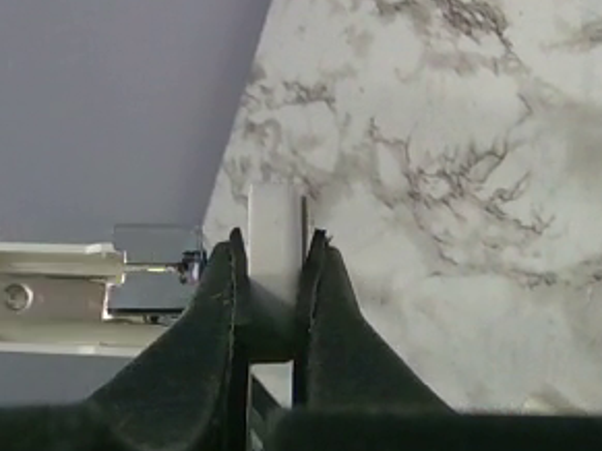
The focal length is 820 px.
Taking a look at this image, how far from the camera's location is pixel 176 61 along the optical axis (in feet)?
2.591

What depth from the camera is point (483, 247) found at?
0.449 m

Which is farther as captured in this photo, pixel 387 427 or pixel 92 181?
pixel 92 181

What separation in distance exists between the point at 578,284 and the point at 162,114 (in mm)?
511

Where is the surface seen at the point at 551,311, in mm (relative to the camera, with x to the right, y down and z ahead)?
(122, 41, 398)

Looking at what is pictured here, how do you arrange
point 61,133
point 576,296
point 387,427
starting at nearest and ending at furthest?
point 387,427, point 576,296, point 61,133

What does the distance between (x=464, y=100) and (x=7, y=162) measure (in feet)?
1.496

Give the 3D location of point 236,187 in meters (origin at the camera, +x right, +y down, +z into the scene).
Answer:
(-0.060, -0.036, 0.761)

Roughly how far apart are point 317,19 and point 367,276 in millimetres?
252

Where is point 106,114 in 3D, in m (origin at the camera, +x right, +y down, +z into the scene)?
(-0.186, -0.107, 0.778)

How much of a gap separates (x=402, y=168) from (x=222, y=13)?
1.140ft

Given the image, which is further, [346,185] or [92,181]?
[92,181]

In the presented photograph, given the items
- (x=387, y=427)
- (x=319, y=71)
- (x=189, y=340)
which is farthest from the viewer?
(x=319, y=71)

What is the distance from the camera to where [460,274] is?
0.461m

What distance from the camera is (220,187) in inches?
31.42

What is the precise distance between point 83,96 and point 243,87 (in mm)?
160

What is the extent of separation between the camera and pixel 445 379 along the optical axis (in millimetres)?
455

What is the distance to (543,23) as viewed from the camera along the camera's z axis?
0.440 meters

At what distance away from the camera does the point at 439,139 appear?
502mm

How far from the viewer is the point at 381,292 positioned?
525 mm

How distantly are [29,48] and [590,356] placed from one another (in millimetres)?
568

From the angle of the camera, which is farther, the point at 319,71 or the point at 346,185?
the point at 319,71

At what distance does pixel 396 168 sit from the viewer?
0.538 metres
